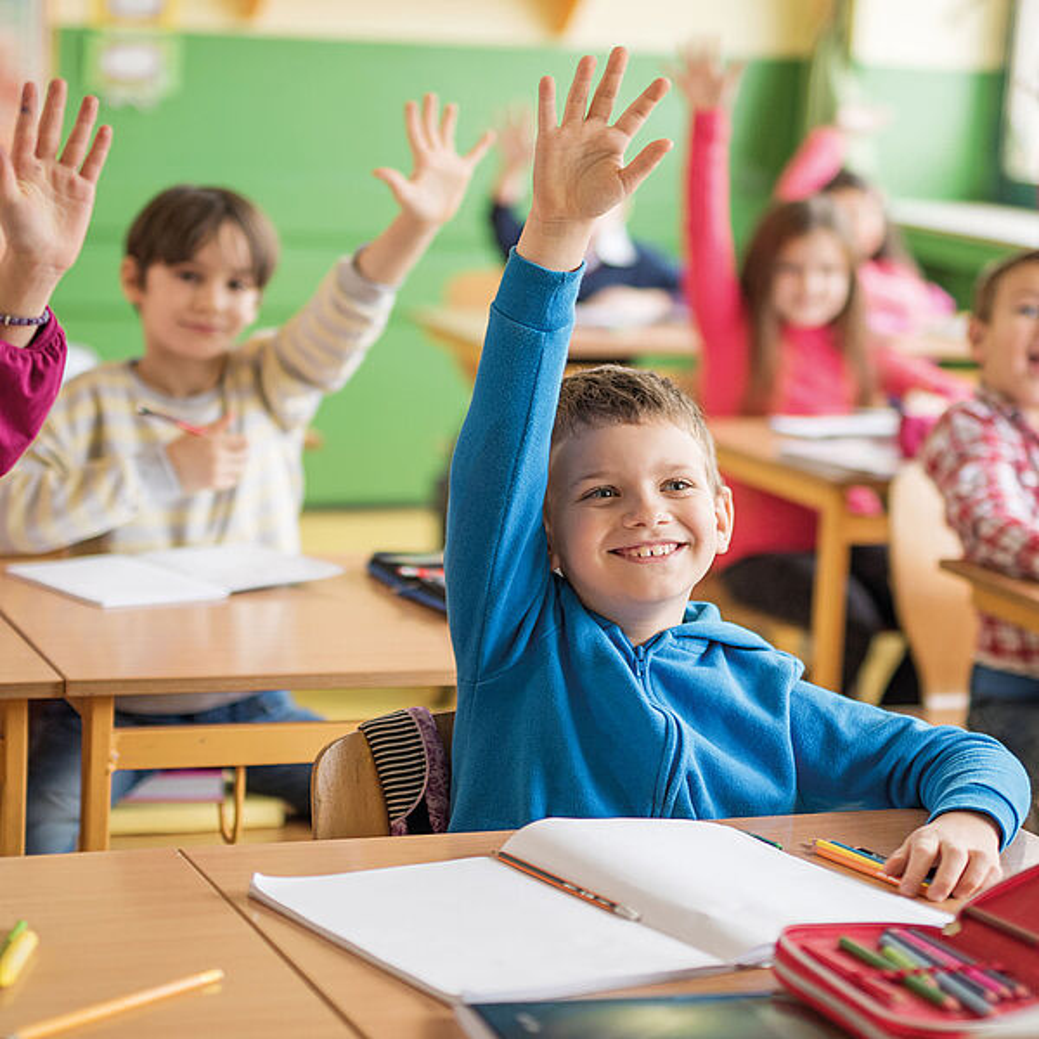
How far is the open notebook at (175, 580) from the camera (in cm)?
290.0
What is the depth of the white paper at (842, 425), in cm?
379.3
